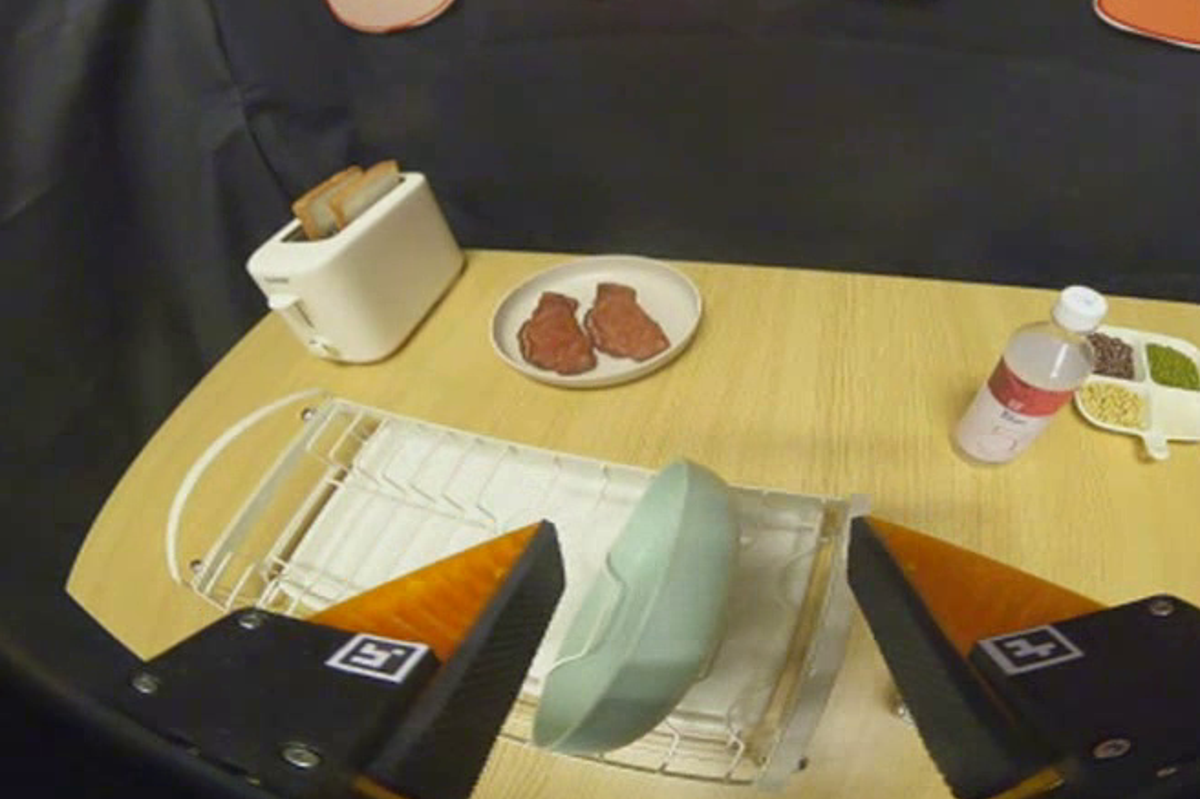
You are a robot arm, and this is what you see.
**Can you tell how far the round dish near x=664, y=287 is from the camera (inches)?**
22.4 in.

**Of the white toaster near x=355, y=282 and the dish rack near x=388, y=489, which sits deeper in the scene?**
The white toaster.

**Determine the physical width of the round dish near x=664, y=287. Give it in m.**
0.197 m.

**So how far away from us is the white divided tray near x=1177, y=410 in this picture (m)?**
0.384 m.

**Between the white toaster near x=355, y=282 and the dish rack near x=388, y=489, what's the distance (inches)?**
8.3 in.

